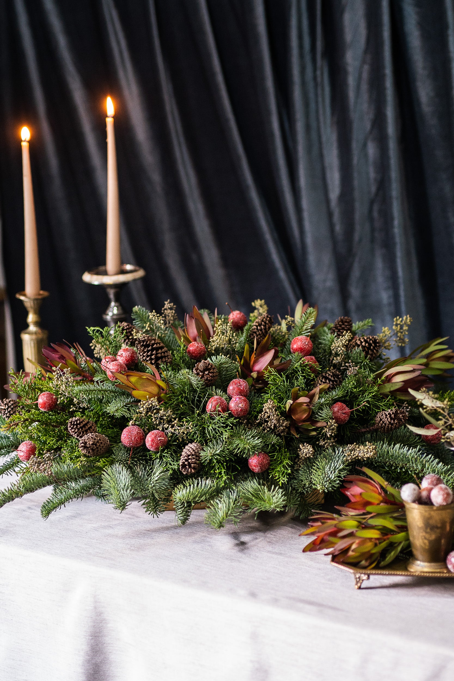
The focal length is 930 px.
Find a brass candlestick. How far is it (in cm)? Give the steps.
Position in the image: (33, 331)
Edge pixels: (31, 372), (34, 296)
Size in pixels = √((34 − 31)² + (372 − 296)²) = 76 px
Real size ≈ 11.4 cm
Depth = focal length × real size ÷ size in pixels = 930 × 11.4 ÷ 76 = 139.5 cm
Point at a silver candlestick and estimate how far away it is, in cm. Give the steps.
Position in the image: (113, 288)
Edge pixels: (111, 325), (122, 265)
Size in pixels = √((122 − 111)² + (325 − 265)²) = 61 px
Real size ≈ 9.2 cm
Depth = focal length × real size ÷ size in pixels = 930 × 9.2 ÷ 61 = 140.3 cm
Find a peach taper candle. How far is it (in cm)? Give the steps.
Position in the image: (112, 199)
Edge pixels: (108, 97), (113, 274)
Size in pixels = √((113 − 108)² + (274 − 97)²) = 177 px
Real size ≈ 27.4 cm
Depth = focal length × real size ÷ size in pixels = 930 × 27.4 ÷ 177 = 144.0 cm
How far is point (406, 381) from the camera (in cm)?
107.0
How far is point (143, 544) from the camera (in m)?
0.973
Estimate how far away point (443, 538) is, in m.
0.894
